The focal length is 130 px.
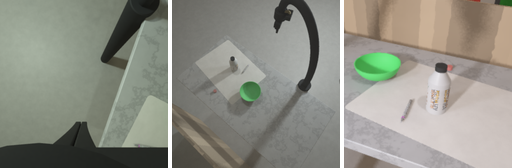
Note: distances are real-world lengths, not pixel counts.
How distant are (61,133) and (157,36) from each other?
1.246 m

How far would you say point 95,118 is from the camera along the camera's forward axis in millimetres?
1321

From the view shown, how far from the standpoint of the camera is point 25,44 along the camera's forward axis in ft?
4.395

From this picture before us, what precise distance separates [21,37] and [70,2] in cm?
61.2

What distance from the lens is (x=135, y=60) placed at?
38.8 cm

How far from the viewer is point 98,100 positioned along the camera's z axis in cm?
131.8

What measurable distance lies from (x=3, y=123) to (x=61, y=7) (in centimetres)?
132.0

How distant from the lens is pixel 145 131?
1.278ft

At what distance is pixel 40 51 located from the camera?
1334 millimetres

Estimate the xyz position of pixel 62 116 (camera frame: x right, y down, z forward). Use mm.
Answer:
(-222, 339, 1335)

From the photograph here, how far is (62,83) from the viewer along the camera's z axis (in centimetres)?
133.0

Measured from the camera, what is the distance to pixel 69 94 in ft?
4.359

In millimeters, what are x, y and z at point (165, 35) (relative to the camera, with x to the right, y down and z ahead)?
(253, -152, 383)

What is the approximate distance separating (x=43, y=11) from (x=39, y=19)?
0.098 metres

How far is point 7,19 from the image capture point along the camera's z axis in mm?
1343

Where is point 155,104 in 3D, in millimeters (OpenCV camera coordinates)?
(223, 65, 387)

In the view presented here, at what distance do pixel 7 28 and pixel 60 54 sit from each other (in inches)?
23.16
